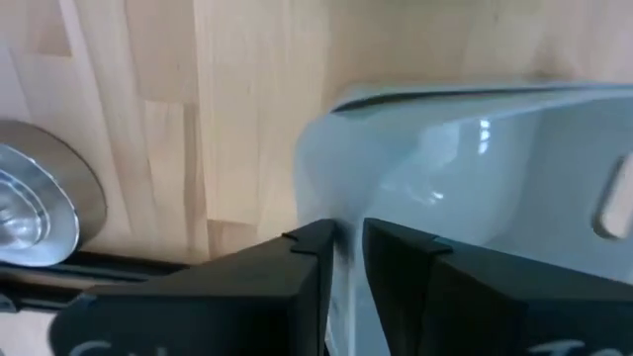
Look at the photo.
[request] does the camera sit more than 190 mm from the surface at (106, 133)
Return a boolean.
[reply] True
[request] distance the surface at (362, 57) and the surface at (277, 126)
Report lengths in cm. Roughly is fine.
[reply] 8 cm.
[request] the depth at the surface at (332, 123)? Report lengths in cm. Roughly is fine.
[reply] 22 cm.
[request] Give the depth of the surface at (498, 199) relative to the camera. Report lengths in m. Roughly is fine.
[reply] 0.24 m.
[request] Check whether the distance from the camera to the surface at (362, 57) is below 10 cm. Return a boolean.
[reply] False
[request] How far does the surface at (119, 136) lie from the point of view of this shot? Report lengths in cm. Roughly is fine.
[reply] 24 cm.
